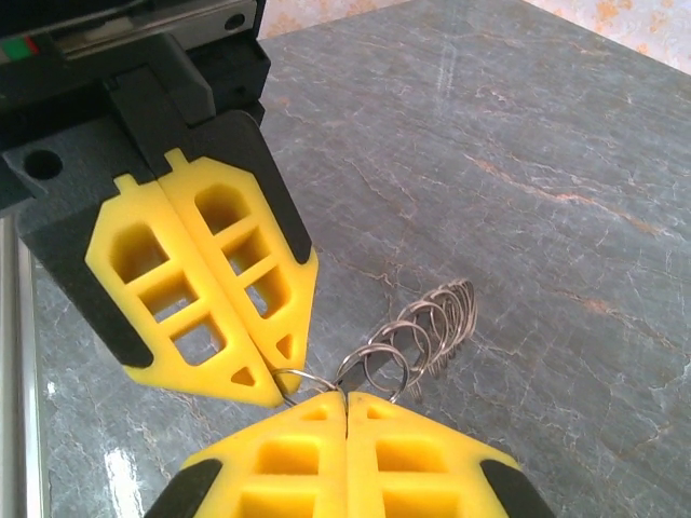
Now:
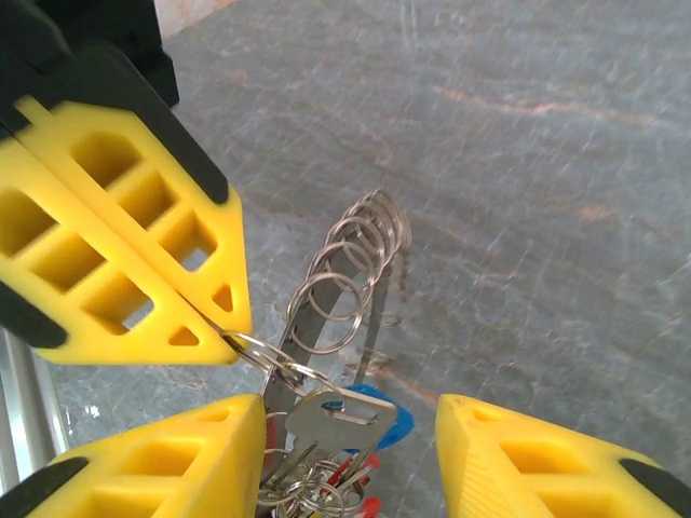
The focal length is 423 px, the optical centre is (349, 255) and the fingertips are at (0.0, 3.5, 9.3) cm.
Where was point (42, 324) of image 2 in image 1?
[136, 345]
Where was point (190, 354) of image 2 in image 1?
[246, 393]
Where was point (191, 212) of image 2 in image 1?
[276, 266]
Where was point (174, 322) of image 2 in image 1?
[240, 362]
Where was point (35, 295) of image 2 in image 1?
[136, 319]
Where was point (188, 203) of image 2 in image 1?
[276, 258]
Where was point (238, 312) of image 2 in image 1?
[294, 360]
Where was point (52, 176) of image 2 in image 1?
[176, 217]
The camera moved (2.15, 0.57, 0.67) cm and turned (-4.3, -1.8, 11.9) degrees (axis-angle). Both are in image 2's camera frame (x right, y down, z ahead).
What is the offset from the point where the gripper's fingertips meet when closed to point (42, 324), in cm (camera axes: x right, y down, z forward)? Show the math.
Match in image 1: (136, 345)
Lens distortion: small
Corrected for the turn = (136, 345) rotated by (4.3, 1.8, -11.9) degrees = (175, 351)
Disparity in x = 175 - 42 = 133 px
Pixels from centre = 175 - 349 = -174 px
Depth = (focal length * move right - pixels from centre * move ahead) / disparity = (423 * 2.15 - (-174) * 0.67) / 133 = (909.45 - (-116.58)) / 133 = 1026.03 / 133 = 7.7 cm
Right of the camera = (x - centre x) * depth / focal length = (42 - 349) * 7.7 / 423 = -5.6 cm
Down from the camera = (y - centre y) * depth / focal length = (324 - 255) * 7.7 / 423 = 1.3 cm
Offset = (right, down, depth) - fingertips = (-5.6, 1.3, 7.7) - (0.0, 3.5, 9.3) = (-5.6, -2.2, -1.6) cm
Between the fingers? no
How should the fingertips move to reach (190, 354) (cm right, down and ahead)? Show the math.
Match in image 1: (246, 393)
Lens distortion: small
Corrected for the turn = (246, 393) rotated by (4.3, 1.8, -11.9) degrees = (289, 374)
Disparity in x = 289 - 190 = 99 px
Pixels from centre = 289 - 349 = -60 px
Depth = (focal length * move right - pixels from centre * move ahead) / disparity = (423 * 2.15 - (-60) * 0.67) / 99 = (909.45 - (-40.2)) / 99 = 949.65 / 99 = 9.6 cm
Right of the camera = (x - centre x) * depth / focal length = (190 - 349) * 9.6 / 423 = -3.6 cm
Down from the camera = (y - centre y) * depth / focal length = (354 - 255) * 9.6 / 423 = 2.2 cm
Offset = (right, down, depth) - fingertips = (-3.6, 2.2, 9.6) - (0.0, 3.5, 9.3) = (-3.6, -1.3, 0.3) cm
Between the fingers? maybe
